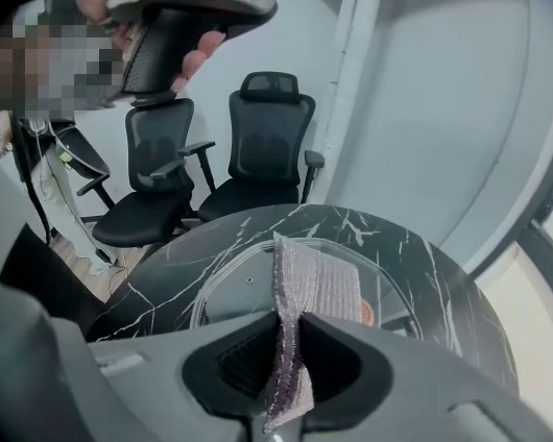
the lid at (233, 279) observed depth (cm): 21.9
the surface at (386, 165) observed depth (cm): 58.4
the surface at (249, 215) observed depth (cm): 35.0
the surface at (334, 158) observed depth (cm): 69.1
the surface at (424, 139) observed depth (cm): 38.0
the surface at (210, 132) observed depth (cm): 100.2
